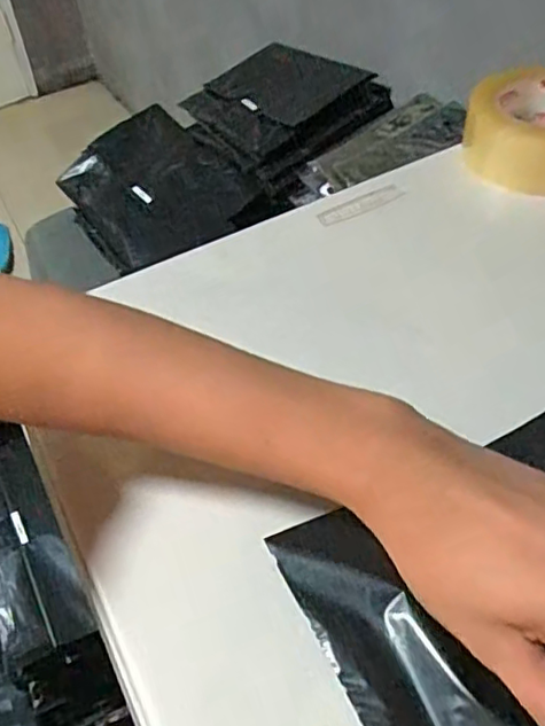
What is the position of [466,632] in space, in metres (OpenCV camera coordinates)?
(0.071, 0.099, 0.262)

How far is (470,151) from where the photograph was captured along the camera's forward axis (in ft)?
1.870

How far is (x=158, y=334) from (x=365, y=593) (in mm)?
153

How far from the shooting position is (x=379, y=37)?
1.645 meters

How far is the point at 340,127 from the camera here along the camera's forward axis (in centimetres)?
95.0

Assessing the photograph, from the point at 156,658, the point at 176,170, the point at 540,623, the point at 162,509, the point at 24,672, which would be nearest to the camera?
the point at 540,623

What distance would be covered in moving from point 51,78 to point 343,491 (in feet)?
7.855

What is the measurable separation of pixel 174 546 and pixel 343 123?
0.750m

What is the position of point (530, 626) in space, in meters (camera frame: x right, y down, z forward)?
(0.092, 0.095, 0.256)

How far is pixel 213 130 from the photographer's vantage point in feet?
3.350

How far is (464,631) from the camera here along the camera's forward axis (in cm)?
26.2

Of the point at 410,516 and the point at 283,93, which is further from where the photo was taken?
the point at 283,93

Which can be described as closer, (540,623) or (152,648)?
(540,623)

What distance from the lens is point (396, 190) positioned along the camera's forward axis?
1.812ft

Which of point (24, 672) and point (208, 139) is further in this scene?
point (208, 139)

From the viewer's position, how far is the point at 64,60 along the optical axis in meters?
2.219

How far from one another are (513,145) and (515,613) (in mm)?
372

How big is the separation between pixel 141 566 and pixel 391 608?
124 mm

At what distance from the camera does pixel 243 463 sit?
0.966 ft

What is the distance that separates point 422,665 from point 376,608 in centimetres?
3.0

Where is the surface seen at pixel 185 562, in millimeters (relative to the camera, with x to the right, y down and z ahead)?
(-45, 100, 347)

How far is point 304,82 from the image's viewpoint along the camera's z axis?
1029mm

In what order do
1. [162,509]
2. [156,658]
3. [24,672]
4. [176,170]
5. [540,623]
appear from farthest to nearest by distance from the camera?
1. [176,170]
2. [24,672]
3. [162,509]
4. [156,658]
5. [540,623]
